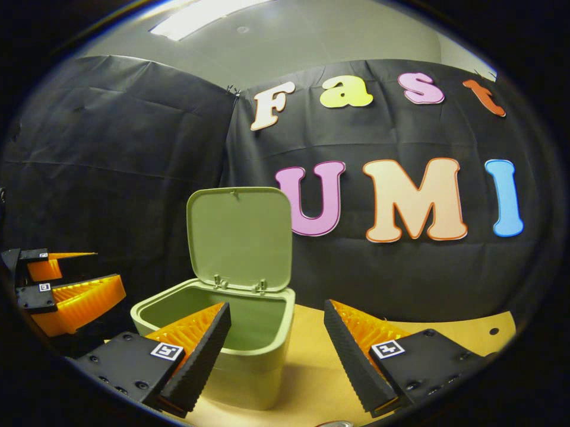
distance camera to the point at x=398, y=112	56.9 cm.
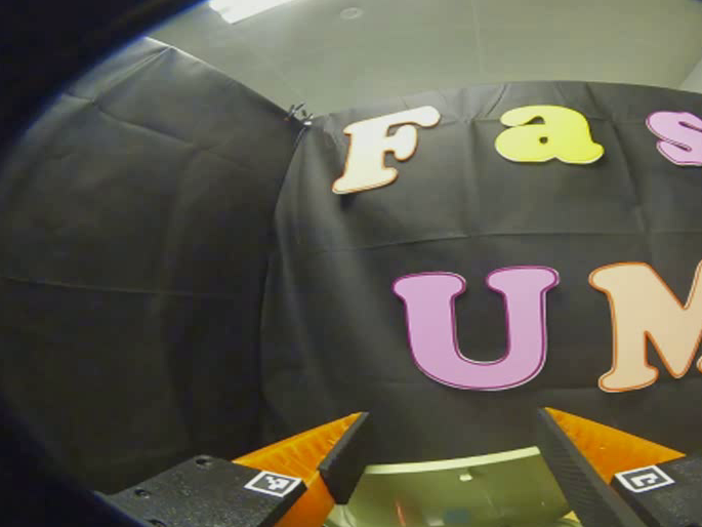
distance camera to the point at x=561, y=455	8.0 cm.
